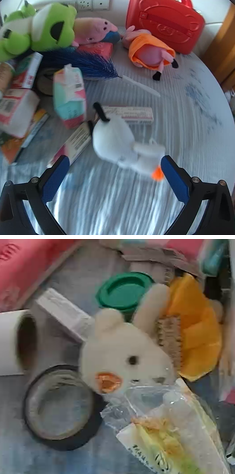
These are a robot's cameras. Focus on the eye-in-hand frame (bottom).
What's the range from the camera to the fuzzy cream plush rabbit near (124, 355)? I need it in centimetres. Answer in JSON.
=> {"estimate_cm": 15}
what's the real distance the fuzzy cream plush rabbit near (124, 355) to the crinkly yellow-green plastic tissue packet near (184, 458)
I need it in centimetres. Answer in JSON.
=> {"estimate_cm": 7}
Of the spot at (158, 317) and the crinkly yellow-green plastic tissue packet near (184, 458), is the latter farther from the camera? Answer in JSON.
=> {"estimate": false}
what depth is the spot at (73, 408) at
I need it in centimetres. Answer in JSON.
=> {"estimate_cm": 18}
The spot at (196, 357) is less than 10 centimeters from camera, true? Answer in JSON.
=> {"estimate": false}
distance from camera to the spot at (120, 448)? I need it in centimetres. Answer in JSON.
=> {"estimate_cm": 18}
Is the spot at (51, 396) farther from the camera than the spot at (189, 419)? Answer in JSON.
=> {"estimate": true}
